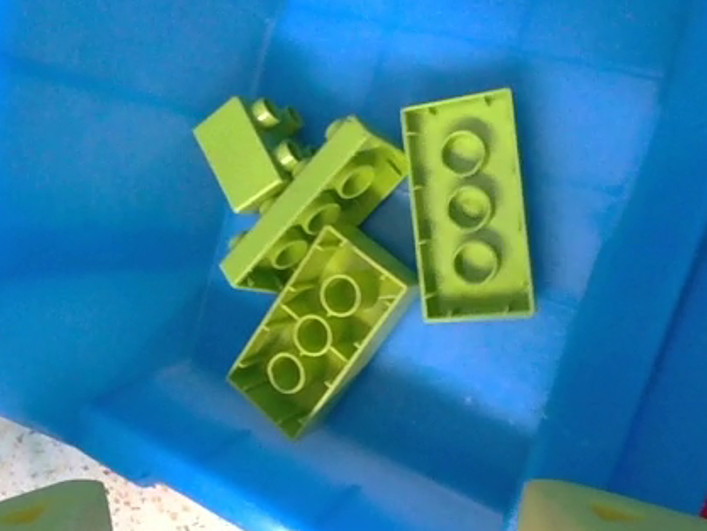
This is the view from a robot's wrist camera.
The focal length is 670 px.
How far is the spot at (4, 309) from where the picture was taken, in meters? about 0.165 meters
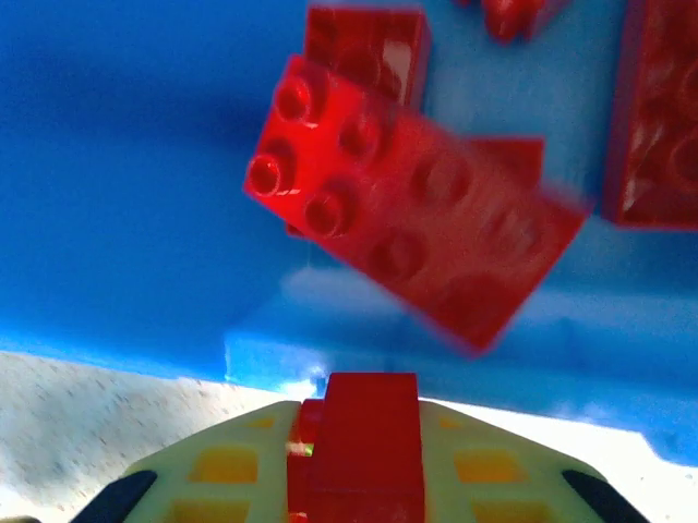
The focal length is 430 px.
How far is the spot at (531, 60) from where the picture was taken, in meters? about 0.120 meters
